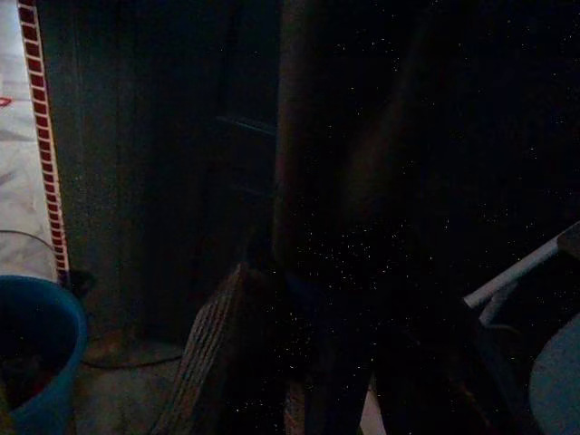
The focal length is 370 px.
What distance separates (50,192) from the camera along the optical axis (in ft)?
1.954

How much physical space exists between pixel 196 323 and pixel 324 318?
0.074 ft

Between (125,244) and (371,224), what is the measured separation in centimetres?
70.9

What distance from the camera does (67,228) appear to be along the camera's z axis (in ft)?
2.150

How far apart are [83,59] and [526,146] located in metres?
0.648

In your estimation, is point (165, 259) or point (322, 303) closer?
point (322, 303)

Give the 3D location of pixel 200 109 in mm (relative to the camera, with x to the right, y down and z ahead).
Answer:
(-129, -149, 522)

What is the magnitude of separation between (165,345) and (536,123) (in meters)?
0.887

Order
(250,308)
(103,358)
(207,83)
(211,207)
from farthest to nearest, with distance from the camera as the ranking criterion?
(103,358) > (211,207) > (207,83) > (250,308)

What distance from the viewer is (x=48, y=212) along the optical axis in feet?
2.029

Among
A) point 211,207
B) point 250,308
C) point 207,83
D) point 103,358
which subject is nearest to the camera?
point 250,308

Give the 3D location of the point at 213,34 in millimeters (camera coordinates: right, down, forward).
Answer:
(-98, -226, 460)

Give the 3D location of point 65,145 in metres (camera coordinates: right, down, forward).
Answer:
(-0.341, -0.103, 0.550)

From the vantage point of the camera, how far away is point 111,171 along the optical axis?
58.9 centimetres

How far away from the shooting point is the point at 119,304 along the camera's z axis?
801 millimetres

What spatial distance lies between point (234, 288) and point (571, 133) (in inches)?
26.09

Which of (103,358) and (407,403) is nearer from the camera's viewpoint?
(407,403)

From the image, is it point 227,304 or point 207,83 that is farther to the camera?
point 207,83

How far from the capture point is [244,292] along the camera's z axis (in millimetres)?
61

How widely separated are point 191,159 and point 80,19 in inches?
8.82

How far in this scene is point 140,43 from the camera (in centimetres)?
46.4

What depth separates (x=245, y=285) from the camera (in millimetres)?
62

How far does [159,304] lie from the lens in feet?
2.605
